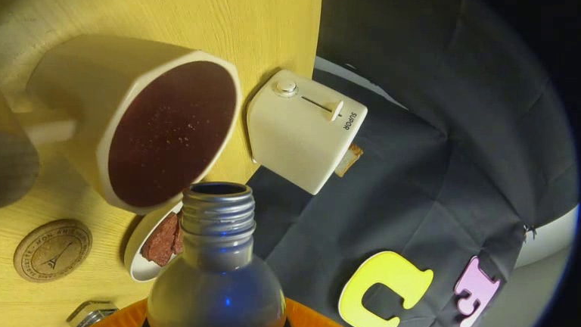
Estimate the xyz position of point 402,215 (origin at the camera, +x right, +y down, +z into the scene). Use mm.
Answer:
(377, 172, 745)

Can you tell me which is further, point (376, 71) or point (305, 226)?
point (376, 71)

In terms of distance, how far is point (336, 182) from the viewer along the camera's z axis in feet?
2.485

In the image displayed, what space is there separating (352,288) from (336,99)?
58.8 cm

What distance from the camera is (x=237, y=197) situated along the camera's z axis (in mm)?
85

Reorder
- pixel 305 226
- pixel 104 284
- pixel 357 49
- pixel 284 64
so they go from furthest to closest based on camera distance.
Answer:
pixel 357 49 > pixel 305 226 > pixel 284 64 > pixel 104 284

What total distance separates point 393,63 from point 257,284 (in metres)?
0.920

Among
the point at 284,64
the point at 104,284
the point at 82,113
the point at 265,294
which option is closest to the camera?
the point at 82,113

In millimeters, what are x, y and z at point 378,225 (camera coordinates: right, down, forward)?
(284, 202, 721)

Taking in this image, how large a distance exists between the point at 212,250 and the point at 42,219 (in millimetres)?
201

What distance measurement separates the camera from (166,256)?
0.382 metres

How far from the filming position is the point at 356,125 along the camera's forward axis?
395 millimetres

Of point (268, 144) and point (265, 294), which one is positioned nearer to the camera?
point (265, 294)

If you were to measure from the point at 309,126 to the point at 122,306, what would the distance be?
1.741 feet

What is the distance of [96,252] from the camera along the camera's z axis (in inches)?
8.78

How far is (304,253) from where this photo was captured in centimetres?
65.7

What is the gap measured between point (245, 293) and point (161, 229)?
11.84 inches

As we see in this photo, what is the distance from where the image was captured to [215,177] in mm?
454

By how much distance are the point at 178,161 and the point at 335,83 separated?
0.910 meters

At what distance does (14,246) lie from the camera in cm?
10.2

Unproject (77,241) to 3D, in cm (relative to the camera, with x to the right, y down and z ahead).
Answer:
(-22.9, 9.1, 18.3)

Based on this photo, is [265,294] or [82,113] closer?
[82,113]

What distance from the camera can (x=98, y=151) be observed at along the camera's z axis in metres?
0.062
